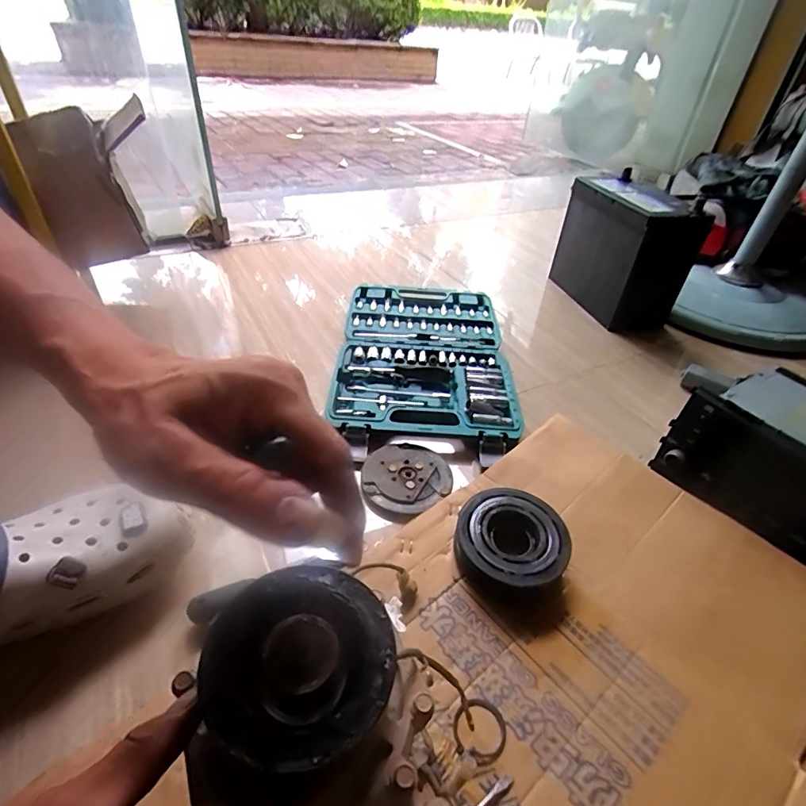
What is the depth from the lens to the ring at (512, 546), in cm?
43.7
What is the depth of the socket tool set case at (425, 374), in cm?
70.3
